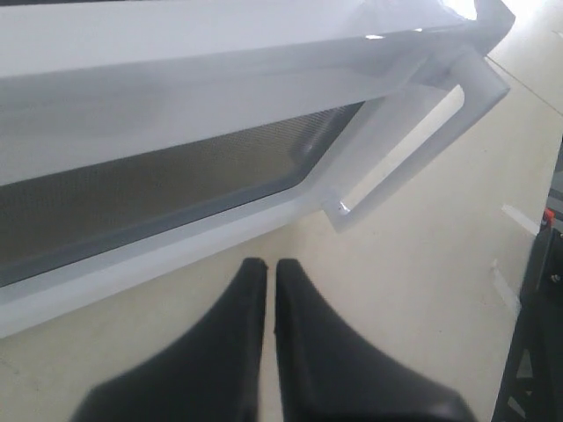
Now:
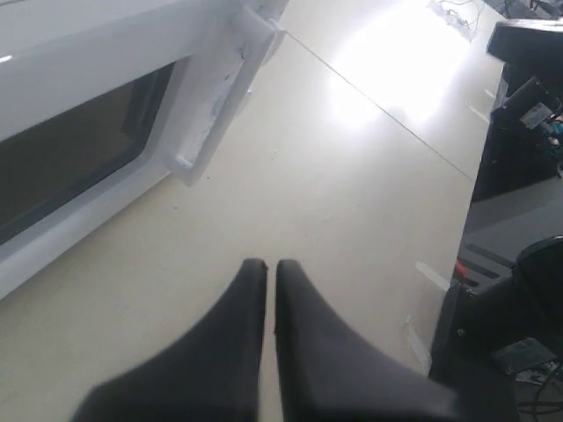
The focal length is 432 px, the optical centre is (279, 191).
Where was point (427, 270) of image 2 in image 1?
[514, 212]
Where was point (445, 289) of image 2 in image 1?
[534, 233]
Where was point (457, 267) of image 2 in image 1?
[546, 212]
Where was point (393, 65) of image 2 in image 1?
out of view
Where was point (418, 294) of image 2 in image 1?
[505, 238]
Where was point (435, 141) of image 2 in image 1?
[521, 72]
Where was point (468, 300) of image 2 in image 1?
[561, 245]
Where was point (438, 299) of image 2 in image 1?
[527, 243]
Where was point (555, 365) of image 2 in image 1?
out of view
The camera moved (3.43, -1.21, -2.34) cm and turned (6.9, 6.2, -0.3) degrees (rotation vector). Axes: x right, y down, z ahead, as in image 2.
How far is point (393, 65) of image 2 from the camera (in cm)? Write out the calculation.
In image 1: out of view, so can't triangulate
Estimated depth: about 100.3 cm
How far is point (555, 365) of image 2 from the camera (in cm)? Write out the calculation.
In image 1: out of view, so can't triangulate
Estimated depth: about 50.3 cm
